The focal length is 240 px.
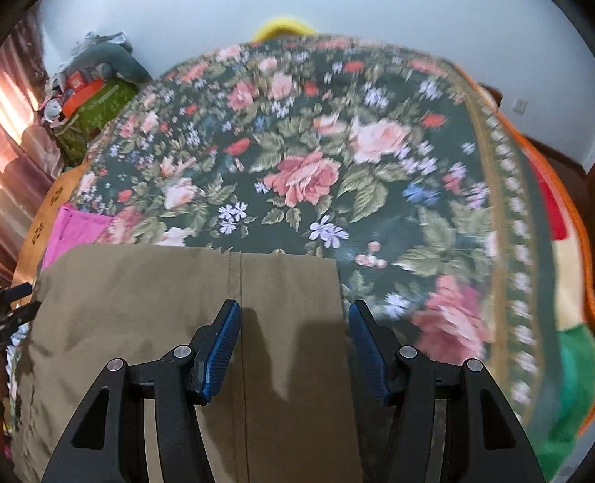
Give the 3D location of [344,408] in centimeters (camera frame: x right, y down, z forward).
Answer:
(2.6, 9.1, 10.5)

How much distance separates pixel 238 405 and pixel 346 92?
319 mm

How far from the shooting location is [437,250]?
0.465 feet

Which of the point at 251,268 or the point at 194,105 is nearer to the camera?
the point at 251,268

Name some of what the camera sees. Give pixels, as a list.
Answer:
- pants (146, 301)

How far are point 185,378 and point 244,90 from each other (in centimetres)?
40.3

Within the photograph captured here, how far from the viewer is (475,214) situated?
14.0 centimetres

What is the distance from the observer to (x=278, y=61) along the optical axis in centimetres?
31.4

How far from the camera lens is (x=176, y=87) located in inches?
14.56

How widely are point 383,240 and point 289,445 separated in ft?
0.473

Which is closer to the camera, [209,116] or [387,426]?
[387,426]

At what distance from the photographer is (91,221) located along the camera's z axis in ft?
0.936

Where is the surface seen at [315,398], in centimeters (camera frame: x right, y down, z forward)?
(1.0, 8.4, 10.8)

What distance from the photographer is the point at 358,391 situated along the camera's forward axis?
0.365ft

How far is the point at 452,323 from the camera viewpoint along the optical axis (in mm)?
110

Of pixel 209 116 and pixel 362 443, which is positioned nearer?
pixel 362 443

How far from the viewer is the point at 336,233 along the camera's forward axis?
17.5 cm

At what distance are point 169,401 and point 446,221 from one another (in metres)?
0.187
